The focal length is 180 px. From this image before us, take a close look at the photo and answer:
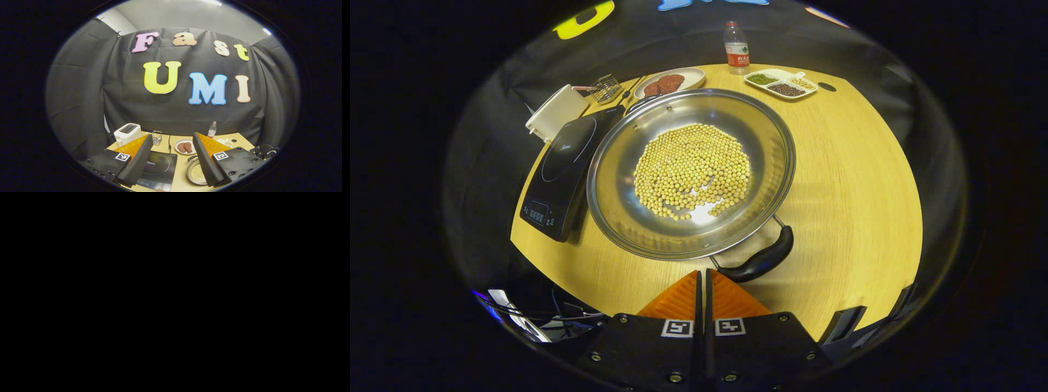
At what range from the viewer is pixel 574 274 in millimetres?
242

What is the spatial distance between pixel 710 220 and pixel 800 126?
0.850 ft

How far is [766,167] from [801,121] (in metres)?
0.180

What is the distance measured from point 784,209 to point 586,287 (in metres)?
0.360

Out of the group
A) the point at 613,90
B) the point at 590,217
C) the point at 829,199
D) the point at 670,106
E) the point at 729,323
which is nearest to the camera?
the point at 729,323

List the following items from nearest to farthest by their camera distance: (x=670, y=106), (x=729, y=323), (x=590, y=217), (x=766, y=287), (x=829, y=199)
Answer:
(x=729, y=323) → (x=766, y=287) → (x=829, y=199) → (x=670, y=106) → (x=590, y=217)

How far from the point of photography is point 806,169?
0.227 metres

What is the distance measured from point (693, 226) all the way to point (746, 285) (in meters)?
0.107

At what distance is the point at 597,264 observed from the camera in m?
0.240

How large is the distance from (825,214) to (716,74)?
499mm

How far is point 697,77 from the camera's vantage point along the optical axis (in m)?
0.388

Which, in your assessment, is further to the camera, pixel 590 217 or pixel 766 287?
pixel 590 217

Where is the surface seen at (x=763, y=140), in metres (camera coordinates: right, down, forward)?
(0.081, -0.087, 0.203)

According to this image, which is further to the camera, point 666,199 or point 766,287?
point 666,199

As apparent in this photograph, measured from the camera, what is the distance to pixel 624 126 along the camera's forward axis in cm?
23.9

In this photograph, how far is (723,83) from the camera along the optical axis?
1.198ft

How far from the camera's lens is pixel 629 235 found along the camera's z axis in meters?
0.184

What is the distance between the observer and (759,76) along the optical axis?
333 millimetres

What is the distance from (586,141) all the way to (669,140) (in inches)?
7.55

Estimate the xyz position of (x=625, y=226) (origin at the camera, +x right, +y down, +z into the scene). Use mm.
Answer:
(-89, 36, 195)

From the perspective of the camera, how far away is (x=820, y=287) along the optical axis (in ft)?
0.519

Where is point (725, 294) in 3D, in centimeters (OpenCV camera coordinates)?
(1.7, 7.2, 10.2)

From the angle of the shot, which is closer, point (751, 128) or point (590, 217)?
point (751, 128)
